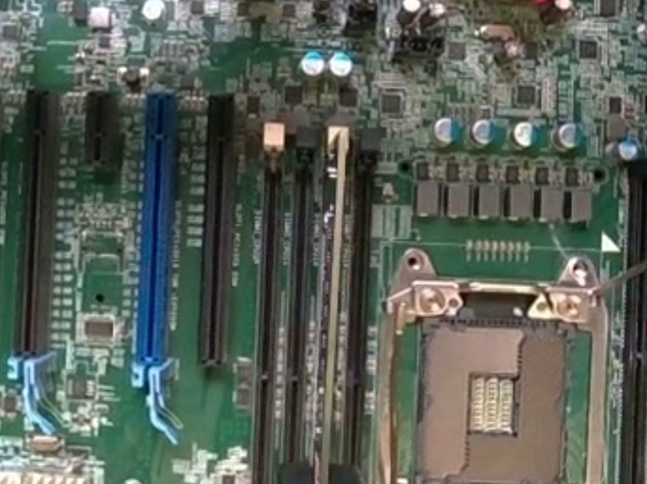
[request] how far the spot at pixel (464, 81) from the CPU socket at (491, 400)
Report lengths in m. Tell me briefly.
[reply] Straight-line distance, the spot at pixel (464, 81) to the CPU socket at (491, 400): 0.109 m.
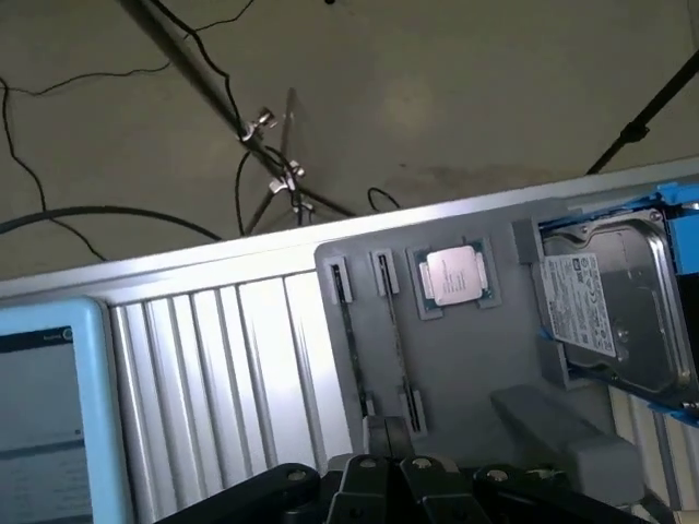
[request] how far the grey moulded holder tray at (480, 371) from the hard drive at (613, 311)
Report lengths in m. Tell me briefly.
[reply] Straight-line distance, the grey moulded holder tray at (480, 371) to the hard drive at (613, 311): 0.127 m.
